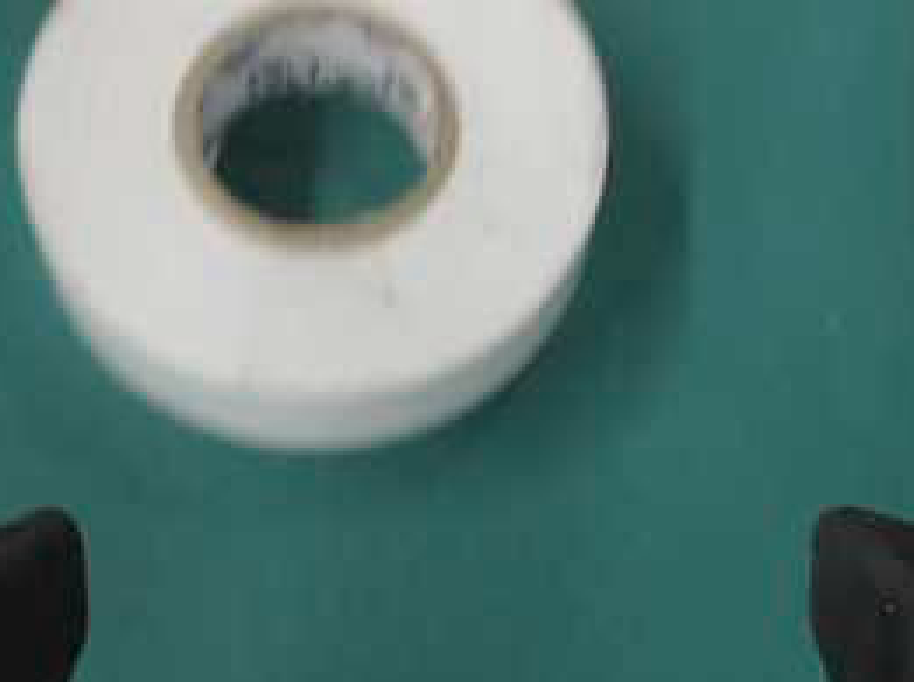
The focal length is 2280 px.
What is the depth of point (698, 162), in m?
0.314
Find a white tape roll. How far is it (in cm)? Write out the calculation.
Position in the image: (278, 334)
Opposite edges: (19, 159), (604, 159)
Size in pixels = 604 - 19 = 585 px
Physical size ~ 7.4 cm
Depth = focal length * physical size / size in pixels = 2280 * 7.4 / 585 = 28.8 cm
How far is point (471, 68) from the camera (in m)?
0.296
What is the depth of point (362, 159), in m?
0.312
